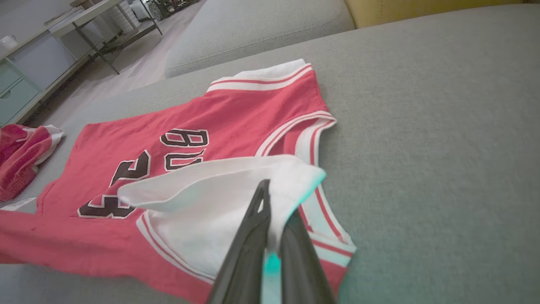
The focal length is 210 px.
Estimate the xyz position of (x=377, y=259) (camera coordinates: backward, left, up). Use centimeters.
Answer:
(-14.8, -7.8, -6.6)

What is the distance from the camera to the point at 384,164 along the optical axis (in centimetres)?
18.0

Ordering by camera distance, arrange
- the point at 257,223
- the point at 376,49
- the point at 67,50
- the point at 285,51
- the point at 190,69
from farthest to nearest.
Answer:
the point at 67,50, the point at 190,69, the point at 285,51, the point at 376,49, the point at 257,223

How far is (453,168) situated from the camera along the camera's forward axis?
16.3 centimetres

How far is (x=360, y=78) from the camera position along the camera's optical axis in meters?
0.250

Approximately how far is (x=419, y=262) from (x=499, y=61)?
24.5 cm

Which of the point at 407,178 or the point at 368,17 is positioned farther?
the point at 368,17

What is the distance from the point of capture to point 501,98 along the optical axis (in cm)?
18.5

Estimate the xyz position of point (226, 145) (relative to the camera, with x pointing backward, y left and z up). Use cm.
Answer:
(-23.7, 5.0, 2.6)

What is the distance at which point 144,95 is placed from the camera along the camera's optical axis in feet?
1.381

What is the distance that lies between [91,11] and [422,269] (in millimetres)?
2444

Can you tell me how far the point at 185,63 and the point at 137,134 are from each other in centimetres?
36.5

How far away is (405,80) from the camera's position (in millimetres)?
229

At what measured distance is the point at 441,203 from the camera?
0.153 m

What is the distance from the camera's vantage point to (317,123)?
0.698 feet

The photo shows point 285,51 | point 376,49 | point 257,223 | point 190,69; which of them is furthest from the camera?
point 190,69

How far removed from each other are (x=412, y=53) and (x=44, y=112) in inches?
114.63

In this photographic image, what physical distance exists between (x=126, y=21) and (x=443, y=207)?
3.696 meters

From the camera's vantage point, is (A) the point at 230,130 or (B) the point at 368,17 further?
(B) the point at 368,17

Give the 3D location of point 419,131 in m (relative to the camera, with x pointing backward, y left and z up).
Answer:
(-0.188, -0.137, 0.035)

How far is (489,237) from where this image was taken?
13.5 centimetres

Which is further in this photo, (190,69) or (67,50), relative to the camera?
(67,50)

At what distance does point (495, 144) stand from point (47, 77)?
278.7 cm
